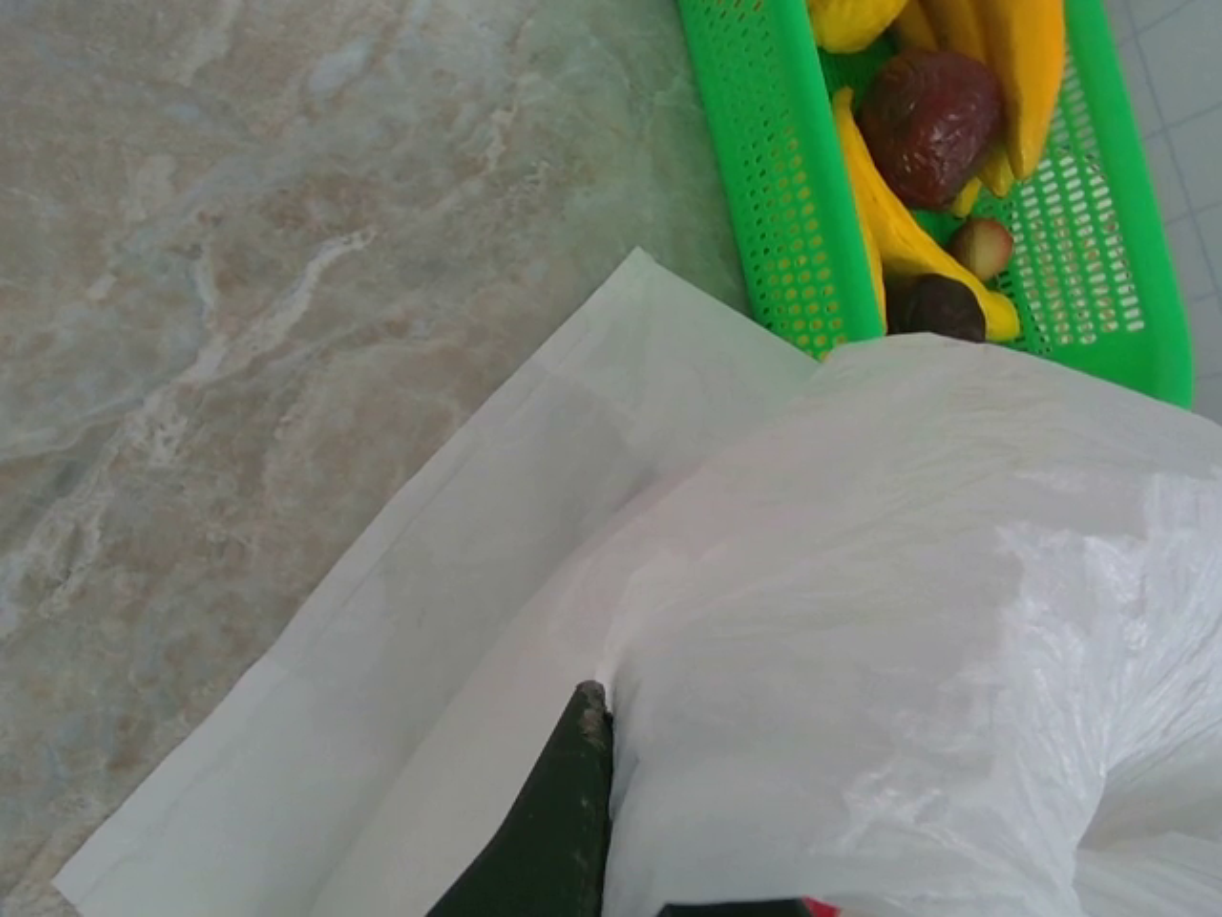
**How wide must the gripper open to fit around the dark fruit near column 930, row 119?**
7.2 centimeters

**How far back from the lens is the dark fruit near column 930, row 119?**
38.5 centimeters

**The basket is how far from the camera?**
43.6 centimeters

